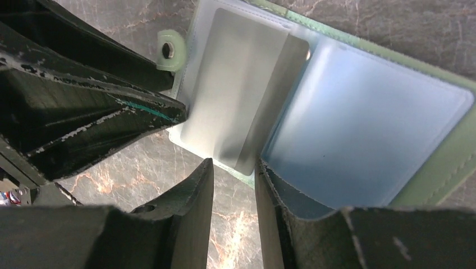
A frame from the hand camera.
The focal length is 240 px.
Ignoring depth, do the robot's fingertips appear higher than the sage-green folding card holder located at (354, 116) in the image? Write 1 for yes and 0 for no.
0.
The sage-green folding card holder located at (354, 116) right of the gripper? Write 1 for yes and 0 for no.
1
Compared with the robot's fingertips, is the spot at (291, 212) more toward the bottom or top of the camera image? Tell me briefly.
The spot at (291, 212) is nearer the bottom of the camera image than the robot's fingertips.
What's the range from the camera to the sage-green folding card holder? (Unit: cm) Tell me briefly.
11.8 cm.
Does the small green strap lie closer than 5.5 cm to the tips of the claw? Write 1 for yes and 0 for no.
0
